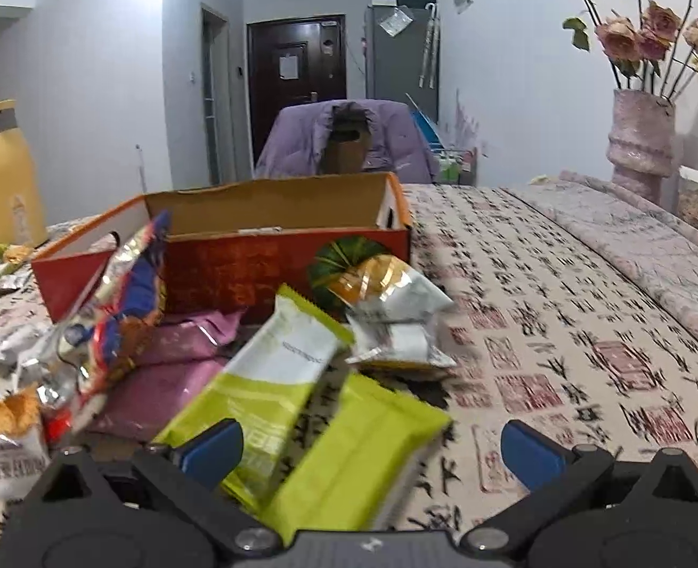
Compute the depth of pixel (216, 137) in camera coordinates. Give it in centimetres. The depth is 362.6 cm.
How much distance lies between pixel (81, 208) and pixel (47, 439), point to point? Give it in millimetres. About 3290 mm, straight-line.
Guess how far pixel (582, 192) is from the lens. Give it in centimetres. Somewhere near 64.5 cm.
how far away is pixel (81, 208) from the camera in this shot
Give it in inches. About 104.5 in.
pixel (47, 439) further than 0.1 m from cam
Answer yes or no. yes
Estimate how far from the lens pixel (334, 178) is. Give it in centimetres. Roughly 45.7 cm from the viewpoint.
